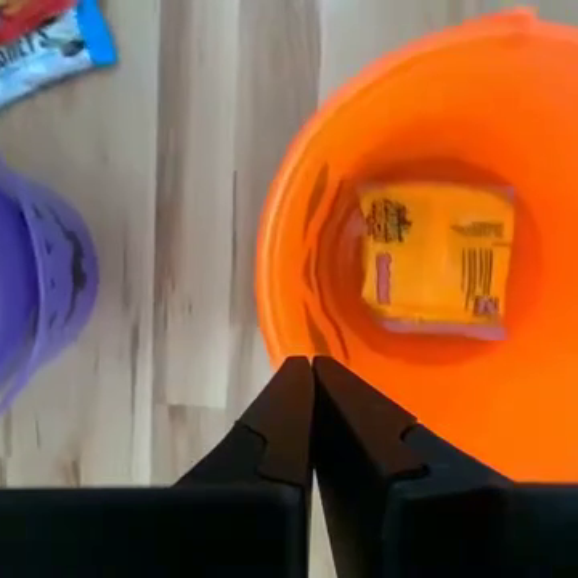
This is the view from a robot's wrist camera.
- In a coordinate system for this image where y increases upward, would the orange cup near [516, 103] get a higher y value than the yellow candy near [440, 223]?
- yes
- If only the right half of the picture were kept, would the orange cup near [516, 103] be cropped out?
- no
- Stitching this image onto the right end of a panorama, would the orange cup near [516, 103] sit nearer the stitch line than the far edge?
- no
